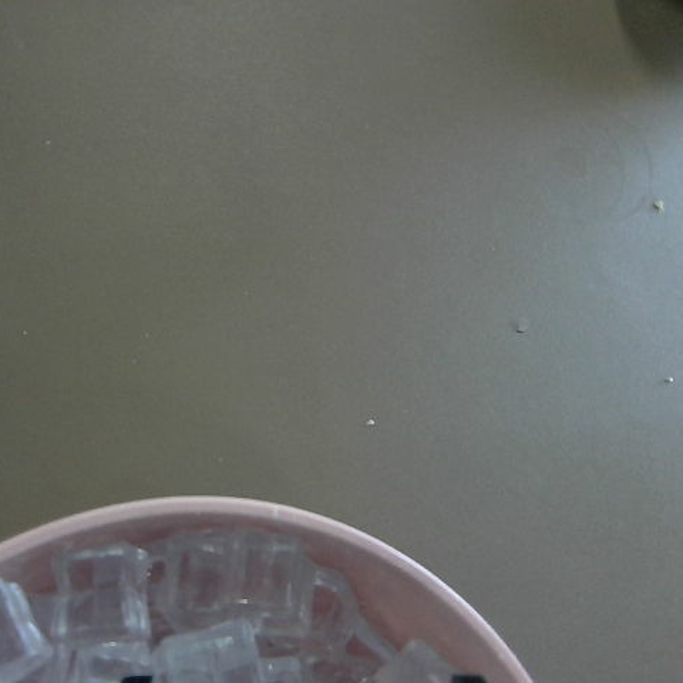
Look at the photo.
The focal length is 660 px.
the ice near (103,608) est. width	0.9 in
